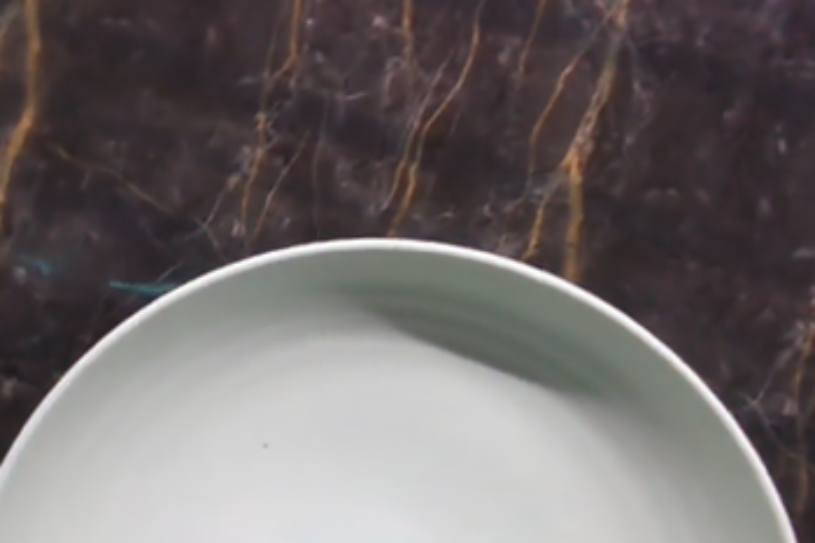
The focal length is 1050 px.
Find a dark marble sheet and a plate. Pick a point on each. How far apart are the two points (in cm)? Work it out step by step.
Dark marble sheet: pixel (688, 106), depth ≈ 26.3 cm
Plate: pixel (378, 404), depth ≈ 26.6 cm
Offset in the image plane ≈ 10.7 cm
Depth offset = 26.6 - 26.3 = 0.3 cm
Straight-line distance = sqrt(offset in the image plane^2 + depth offset^2) = sqrt(10.7^2 + 0.3^2) = 10.7 cm
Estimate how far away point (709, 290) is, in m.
0.26
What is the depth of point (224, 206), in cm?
27.0
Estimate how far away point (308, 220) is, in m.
0.27
